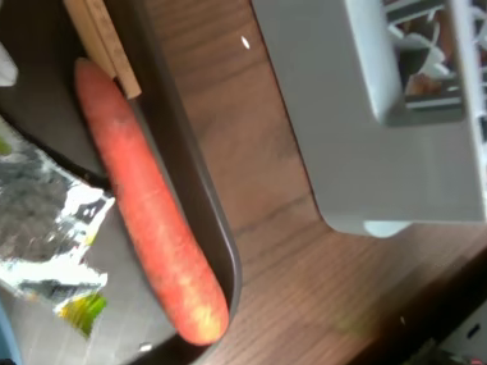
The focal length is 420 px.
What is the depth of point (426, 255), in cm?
30.3
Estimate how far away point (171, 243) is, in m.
0.180
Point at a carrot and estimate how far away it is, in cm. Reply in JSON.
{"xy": [185, 287], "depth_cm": 18.5}
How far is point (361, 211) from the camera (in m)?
0.218
